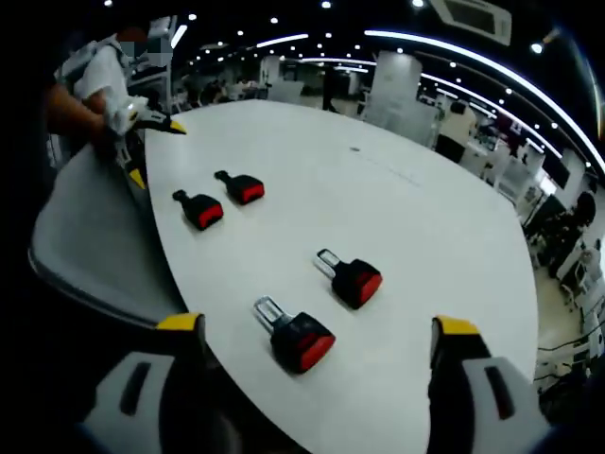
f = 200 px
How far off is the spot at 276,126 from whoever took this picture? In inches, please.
31.2 in
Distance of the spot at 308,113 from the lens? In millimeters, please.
1142 mm
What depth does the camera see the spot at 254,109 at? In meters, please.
1.204 m
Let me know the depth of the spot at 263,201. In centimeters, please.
35.0 cm
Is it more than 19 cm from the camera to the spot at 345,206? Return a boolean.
true
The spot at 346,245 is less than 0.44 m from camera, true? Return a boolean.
true
